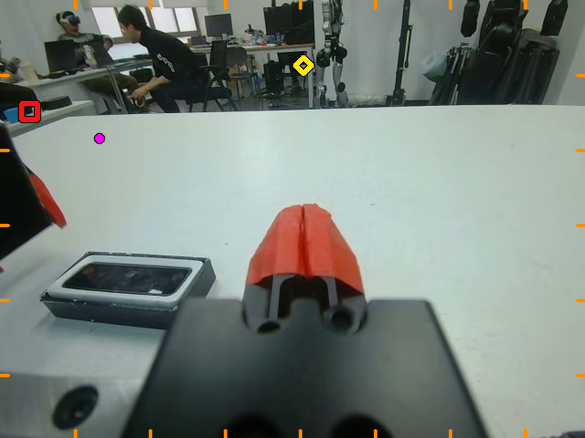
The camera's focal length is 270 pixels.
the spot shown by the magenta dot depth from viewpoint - 55 centimeters
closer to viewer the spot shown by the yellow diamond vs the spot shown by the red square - the spot shown by the red square
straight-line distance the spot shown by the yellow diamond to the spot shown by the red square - 294 centimeters
